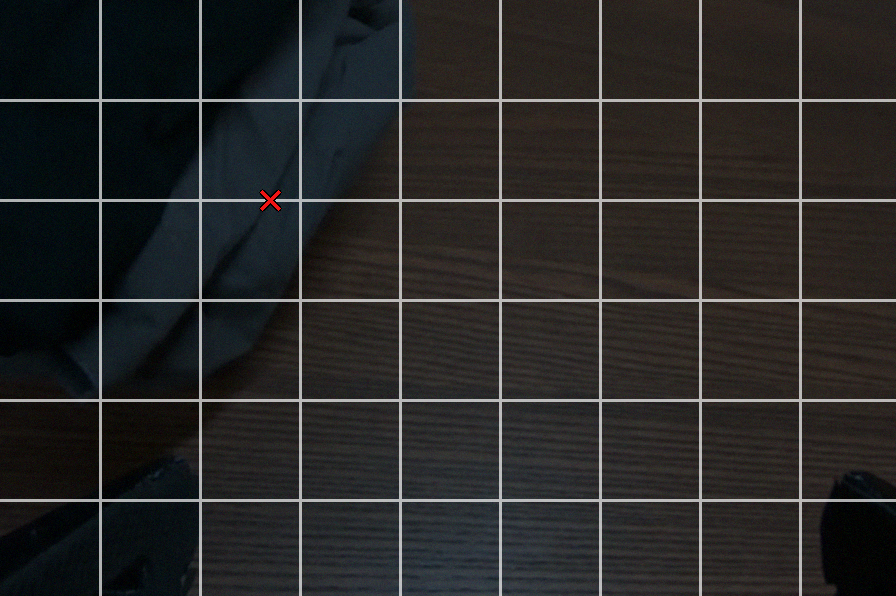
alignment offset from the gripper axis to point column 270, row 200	0.069 m left, 0.004 m up
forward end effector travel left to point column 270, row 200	0.106 m
